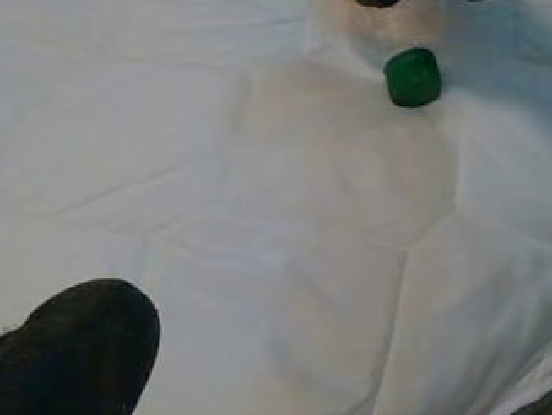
Tell me the distance from the camera to pixel (367,169). (in inches)
=> 13.5
Say which is more distant from the camera: pixel (365,358) or pixel (529,90).
=> pixel (529,90)
Find the distance between pixel (56,269) and the camera. (in inches)
=> 12.8
What is the depth value of pixel (380,157) (inches)?
=> 13.6
Please report the distance between the lens and pixel (439,220). (in inches)
=> 13.1
